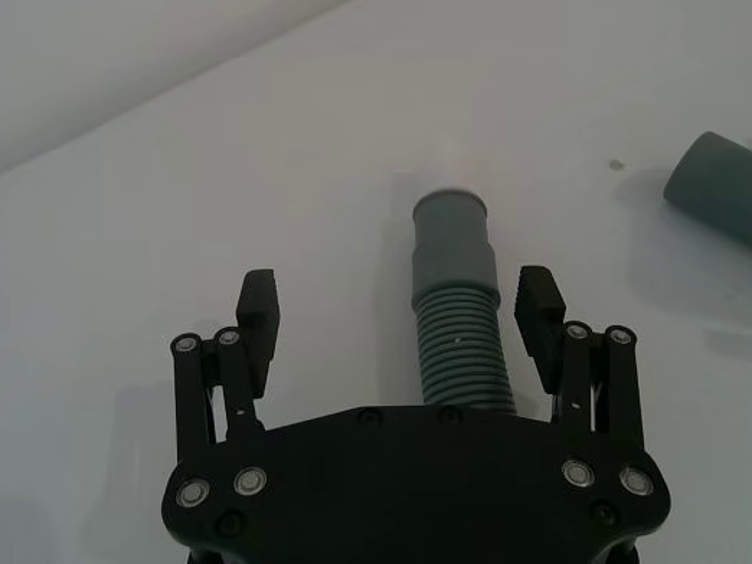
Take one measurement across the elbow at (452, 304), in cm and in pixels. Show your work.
Physical size ≈ 2.6 cm
Edge pixels: (412, 310), (499, 298)
Size in the image = √((499 - 412)² + (310 - 298)²) = 88 px
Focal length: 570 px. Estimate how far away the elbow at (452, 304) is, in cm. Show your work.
Distance from the camera = focal length × physical size / size in the image = 570 × 2.6 / 88 = 16.8 cm
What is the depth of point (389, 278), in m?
0.190
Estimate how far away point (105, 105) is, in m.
0.253
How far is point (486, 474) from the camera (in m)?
0.090
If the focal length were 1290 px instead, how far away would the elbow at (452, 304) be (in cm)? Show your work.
Distance from the camera = focal length × physical size / size in the image = 1290 × 2.6 / 88 = 38.1 cm
